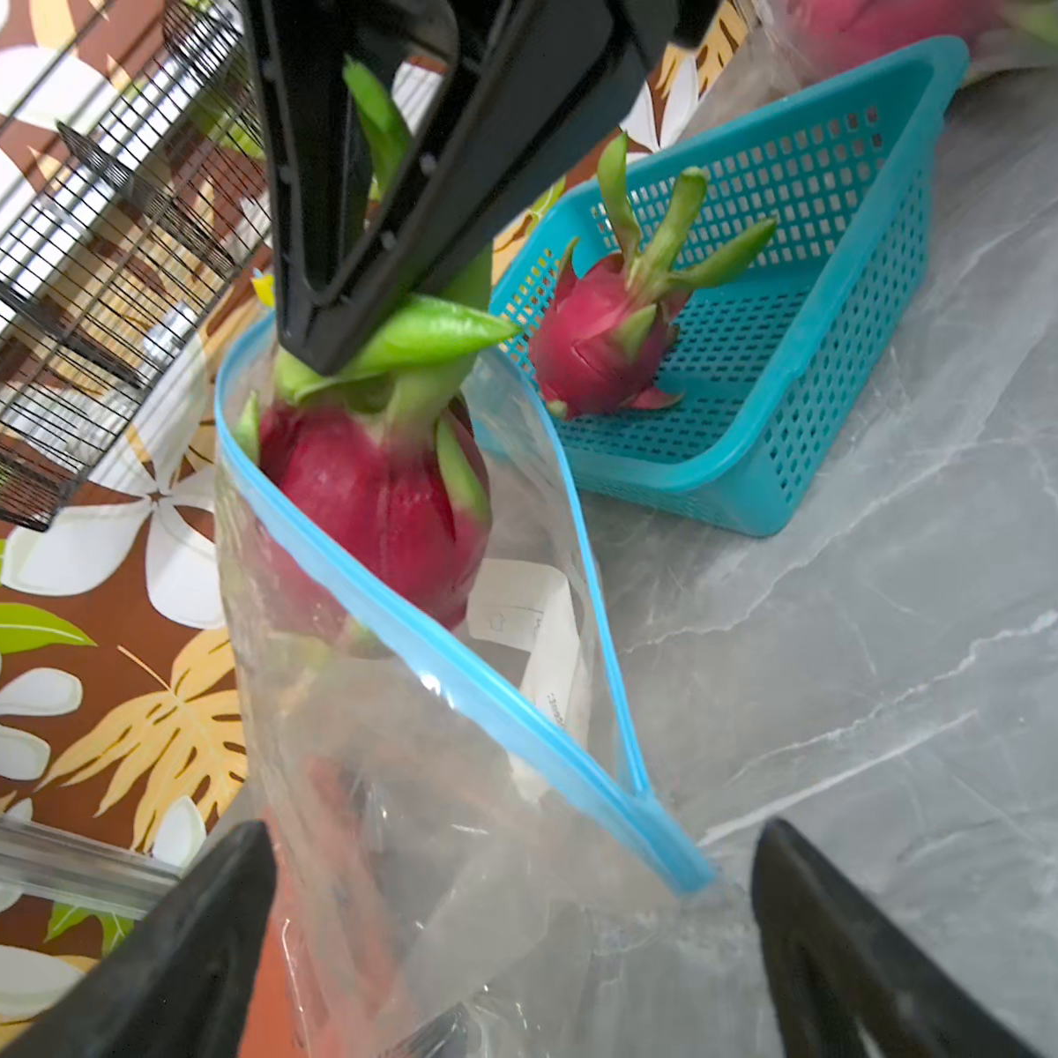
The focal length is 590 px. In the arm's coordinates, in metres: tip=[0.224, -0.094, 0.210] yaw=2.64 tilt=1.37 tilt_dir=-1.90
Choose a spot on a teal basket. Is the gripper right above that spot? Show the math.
Teal basket: pixel (824, 160)
Going straight down, the gripper lands at: (903, 1050)
Offset right in the image: about 0.161 m, ignoring height (the point only appears left of the landing spot because of the viewpoint)
Offset up in the image: about 0.382 m
Image right, in the arm's axes = (cos(yaw), sin(yaw)) = (cos(2.64), sin(2.64)) = (-0.877, 0.481)
Image up, in the arm's axes = (-sin(yaw), cos(yaw)) = (-0.481, -0.877)
Move = offset right * image right + offset up * image up = 0.161 * (-0.877, 0.481) + 0.382 * (-0.481, -0.877) = (-0.325, -0.258) m
Goal = tip + move = (0.224, -0.094) + (-0.325, -0.258) = (-0.101, -0.352) m
Length of the move = sqrt((-0.325)^2 + (-0.258)^2) = 0.415 m
Lined up (within 0.02 m)? 0.415 >= 0.02, so no
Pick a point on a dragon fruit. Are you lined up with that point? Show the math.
Dragon fruit: pixel (601, 343)
Going straight down, the gripper lands at: (903, 1050)
Offset right in the image: about -0.006 m
Offset up in the image: about 0.350 m
Image right, in the arm's axes = (cos(yaw), sin(yaw)) = (cos(2.64), sin(2.64)) = (-0.877, 0.481)
Image up, in the arm's axes = (-sin(yaw), cos(yaw)) = (-0.481, -0.877)
Move = offset right * image right + offset up * image up = -0.006 * (-0.877, 0.481) + 0.350 * (-0.481, -0.877) = (-0.163, -0.310) m
Goal = tip + move = (0.224, -0.094) + (-0.163, -0.310) = (0.061, -0.404) m
Length of the move = sqrt((-0.163)^2 + (-0.310)^2) = 0.350 m
Lined up (within 0.02 m)? 0.350 >= 0.02, so no
